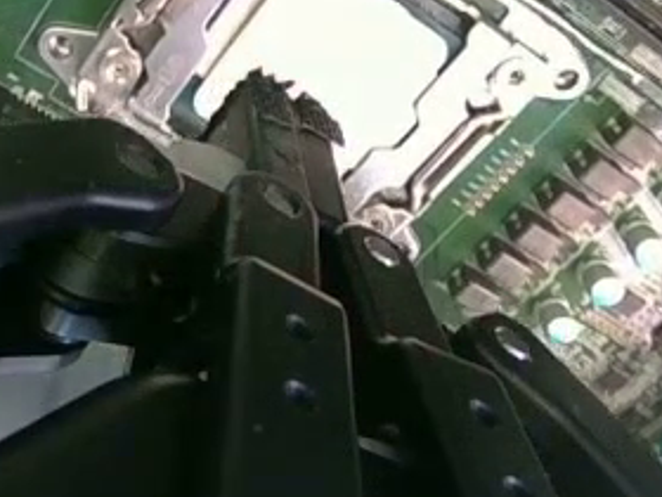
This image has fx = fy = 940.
<question>From where the camera is, is point column 15, row 339 the more distant one compared to point column 613, row 398?</question>
<answer>Nope</answer>
<question>Which of point column 412, row 133 or point column 254, row 218 is the shorter distance from the camera?</question>
<answer>point column 254, row 218</answer>
<question>For my depth test, please say which of point column 632, row 138 and point column 29, row 207 is the farther object.</question>
<answer>point column 632, row 138</answer>
<question>Now find how far point column 613, row 398 is from point column 254, row 218. Answer in inches. Round it. Number only.</question>
<answer>7</answer>
<question>How far is point column 452, row 320 from me, looking through this camera? Answer in inches. Round it. Number only.</question>
<answer>10</answer>
<question>Can you estimate how far point column 15, row 339 is from point column 452, row 320? Answer in inches. Round it. Number only.</question>
<answer>6</answer>
